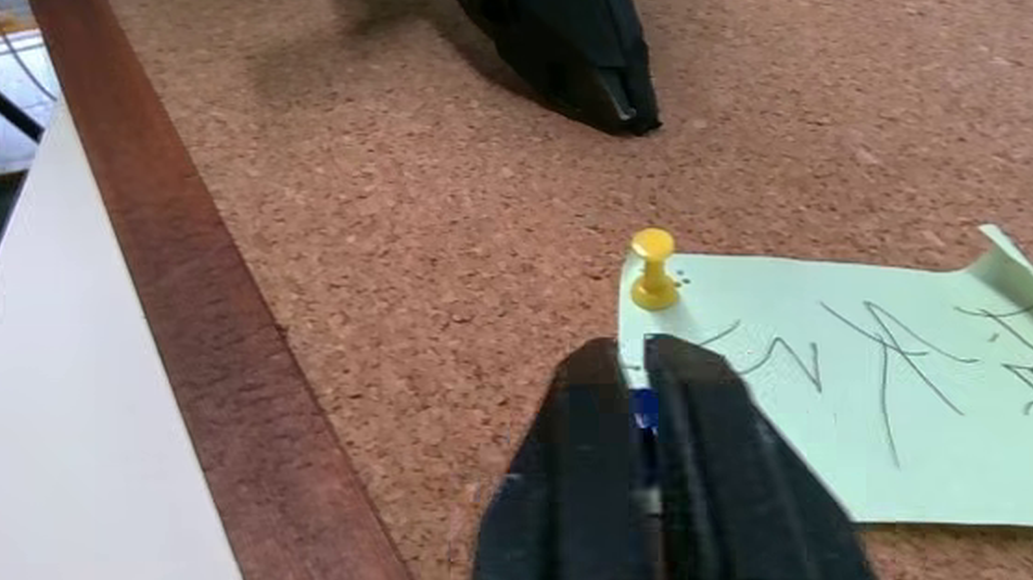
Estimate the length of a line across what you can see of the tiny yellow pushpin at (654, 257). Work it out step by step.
Actual span ≈ 1.4 cm
Edges: (654, 228), (654, 310)
Apparent span = 310 − 228 = 82 px
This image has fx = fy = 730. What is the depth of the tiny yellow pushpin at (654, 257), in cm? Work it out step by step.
Depth = focal length × actual span ÷ apparent span = 730 × 1.4 ÷ 82 = 12.5 cm
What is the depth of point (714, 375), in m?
0.09
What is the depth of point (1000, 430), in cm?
10.3
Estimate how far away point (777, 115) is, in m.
0.16
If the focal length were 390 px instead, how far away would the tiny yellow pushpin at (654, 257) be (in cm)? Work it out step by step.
Depth = focal length × actual span ÷ apparent span = 390 × 1.4 ÷ 82 = 6.7 cm
